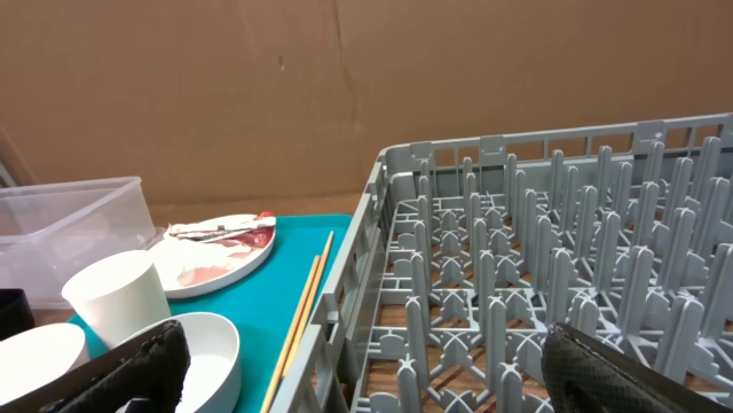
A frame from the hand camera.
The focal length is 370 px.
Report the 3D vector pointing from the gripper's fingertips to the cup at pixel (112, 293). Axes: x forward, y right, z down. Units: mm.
(226, -218, 42)
